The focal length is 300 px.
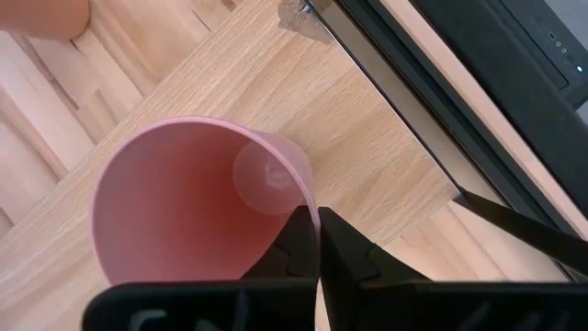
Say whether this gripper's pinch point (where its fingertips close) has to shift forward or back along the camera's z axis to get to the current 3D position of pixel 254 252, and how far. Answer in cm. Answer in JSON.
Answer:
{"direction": "forward", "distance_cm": 4.8}

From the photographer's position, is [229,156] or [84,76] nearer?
[229,156]

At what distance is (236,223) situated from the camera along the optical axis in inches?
6.99

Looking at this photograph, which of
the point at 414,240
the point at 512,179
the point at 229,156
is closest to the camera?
the point at 229,156

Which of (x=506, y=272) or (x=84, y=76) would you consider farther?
(x=84, y=76)

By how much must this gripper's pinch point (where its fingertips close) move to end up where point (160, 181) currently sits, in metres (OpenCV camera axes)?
(-0.069, -0.012, 0.022)

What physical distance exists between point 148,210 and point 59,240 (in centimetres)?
20.1

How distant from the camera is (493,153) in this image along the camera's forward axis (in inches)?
8.23

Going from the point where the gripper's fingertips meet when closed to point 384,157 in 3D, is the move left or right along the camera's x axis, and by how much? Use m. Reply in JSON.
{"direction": "right", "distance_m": 0.054}

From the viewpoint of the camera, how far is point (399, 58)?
0.21m

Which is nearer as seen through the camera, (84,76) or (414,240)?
(414,240)

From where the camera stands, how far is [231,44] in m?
0.22

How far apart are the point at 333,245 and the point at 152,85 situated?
257 mm

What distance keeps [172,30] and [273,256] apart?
26.4 cm

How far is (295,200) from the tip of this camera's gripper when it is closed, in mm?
95

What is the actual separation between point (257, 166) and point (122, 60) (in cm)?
18.3

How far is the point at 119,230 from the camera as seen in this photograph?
0.11 metres

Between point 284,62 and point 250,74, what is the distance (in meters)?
0.03

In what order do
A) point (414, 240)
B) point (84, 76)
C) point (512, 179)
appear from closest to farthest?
point (512, 179)
point (414, 240)
point (84, 76)

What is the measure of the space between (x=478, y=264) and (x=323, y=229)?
21.1 centimetres

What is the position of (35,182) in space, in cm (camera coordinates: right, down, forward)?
(-26.2, 1.5, 30.1)

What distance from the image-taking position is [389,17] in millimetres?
214

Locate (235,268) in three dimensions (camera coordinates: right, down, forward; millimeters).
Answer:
(-27, 47, 140)

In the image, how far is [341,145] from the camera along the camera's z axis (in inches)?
8.35

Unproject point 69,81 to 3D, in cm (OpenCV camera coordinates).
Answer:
(-21.6, -8.3, 28.6)

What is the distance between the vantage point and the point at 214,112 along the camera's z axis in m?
0.23

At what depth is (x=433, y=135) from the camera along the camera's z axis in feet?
0.70
